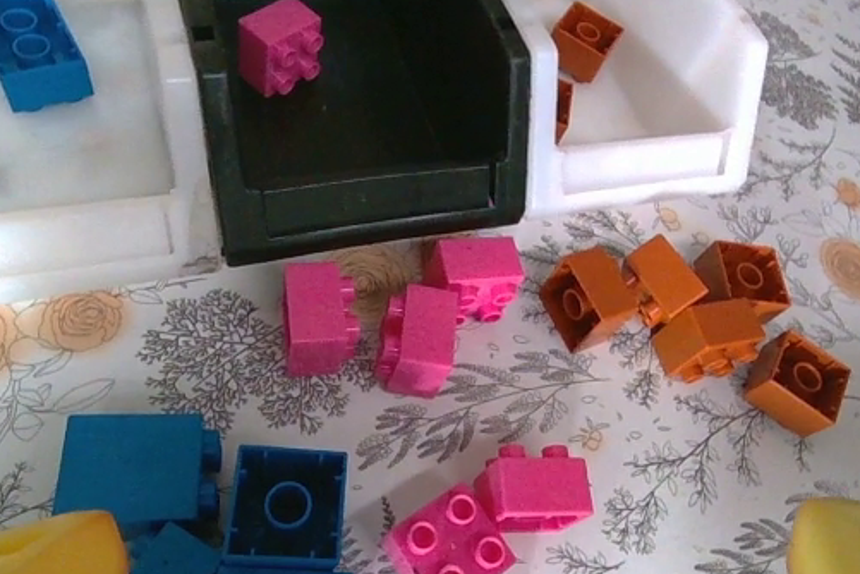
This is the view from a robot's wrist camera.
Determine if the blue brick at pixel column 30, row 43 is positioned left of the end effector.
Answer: Yes
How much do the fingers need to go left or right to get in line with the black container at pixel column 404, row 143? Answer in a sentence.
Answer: That's 2.0 cm left.
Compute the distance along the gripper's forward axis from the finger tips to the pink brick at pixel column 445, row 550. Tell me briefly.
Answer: Approximately 8.7 cm.
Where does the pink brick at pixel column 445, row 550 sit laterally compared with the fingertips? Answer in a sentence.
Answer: It's 0.1 cm left.
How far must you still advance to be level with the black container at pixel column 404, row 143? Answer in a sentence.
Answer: That'd be 24.5 cm.
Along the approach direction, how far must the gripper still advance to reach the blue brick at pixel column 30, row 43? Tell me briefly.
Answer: Estimated 21.7 cm.
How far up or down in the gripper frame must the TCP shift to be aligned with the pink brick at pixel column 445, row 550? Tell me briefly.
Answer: Around 9.5 cm down, I think.
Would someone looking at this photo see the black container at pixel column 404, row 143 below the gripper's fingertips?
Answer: No.
